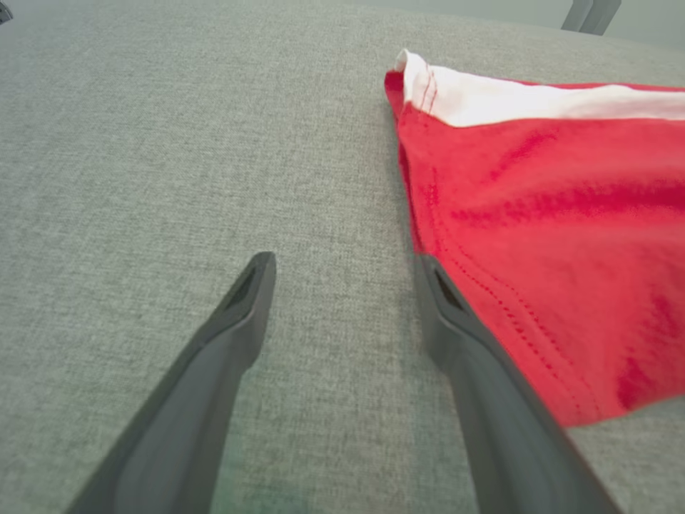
Question: I want to know how far the spot at 107,382 is from the spot at 133,394. In meters, please.
Answer: 0.009 m

Question: I want to know how far the spot at 311,455 is from the spot at 510,233. In meters, please.
Answer: 0.098 m

Question: I want to know how far the spot at 54,218 is from the spot at 39,151. In meters, please.
Answer: 0.046 m

Question: Find the distance between the spot at 107,382 and the camera. In meters, please.
Answer: 0.095 m

Question: How far does the camera sit from the spot at 510,233 (meters)?
Answer: 0.127 m

Question: The spot at 39,151 and the spot at 311,455: which one is nearer to the camera?
Answer: The spot at 311,455

